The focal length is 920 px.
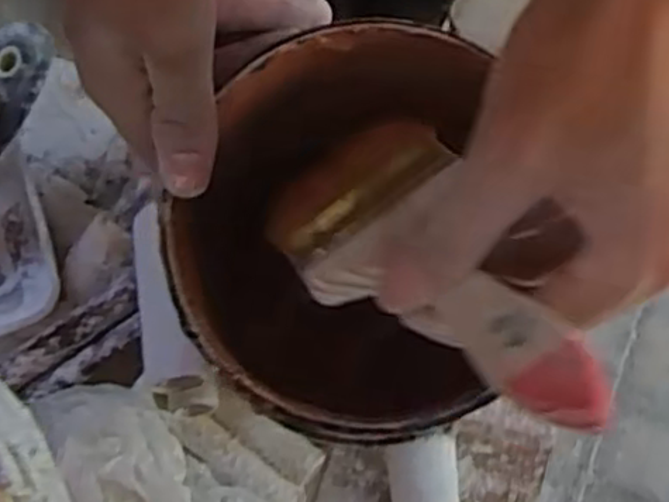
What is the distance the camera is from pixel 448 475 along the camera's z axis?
18.05 inches

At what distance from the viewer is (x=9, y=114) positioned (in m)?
0.45

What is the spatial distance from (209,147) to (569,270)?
0.476 feet

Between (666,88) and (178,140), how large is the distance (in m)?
0.17

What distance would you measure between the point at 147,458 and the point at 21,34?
212mm

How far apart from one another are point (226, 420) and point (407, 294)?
21.4 centimetres

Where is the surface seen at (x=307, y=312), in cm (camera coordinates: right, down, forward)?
(-1.8, 4.2, 62.2)

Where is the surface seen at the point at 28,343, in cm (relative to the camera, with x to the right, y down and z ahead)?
(-15.5, 4.7, 46.6)

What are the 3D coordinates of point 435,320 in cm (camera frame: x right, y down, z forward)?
(3.0, 2.1, 27.3)

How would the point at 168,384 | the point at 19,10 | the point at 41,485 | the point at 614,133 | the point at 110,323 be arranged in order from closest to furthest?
the point at 614,133 → the point at 41,485 → the point at 168,384 → the point at 110,323 → the point at 19,10

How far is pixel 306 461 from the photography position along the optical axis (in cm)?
45.4

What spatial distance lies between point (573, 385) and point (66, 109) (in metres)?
0.39

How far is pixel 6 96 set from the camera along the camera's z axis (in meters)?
0.45

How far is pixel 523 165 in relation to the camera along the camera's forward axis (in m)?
0.24

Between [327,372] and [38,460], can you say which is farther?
[327,372]

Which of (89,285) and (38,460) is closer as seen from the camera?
(38,460)

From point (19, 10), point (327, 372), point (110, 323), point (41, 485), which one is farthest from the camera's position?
point (19, 10)

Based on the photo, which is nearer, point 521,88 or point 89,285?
point 521,88

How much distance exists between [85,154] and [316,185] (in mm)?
216

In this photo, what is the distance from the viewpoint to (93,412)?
439 millimetres

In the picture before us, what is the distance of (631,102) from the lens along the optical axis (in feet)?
0.77

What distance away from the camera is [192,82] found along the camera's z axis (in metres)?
0.32

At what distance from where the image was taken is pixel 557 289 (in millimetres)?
255
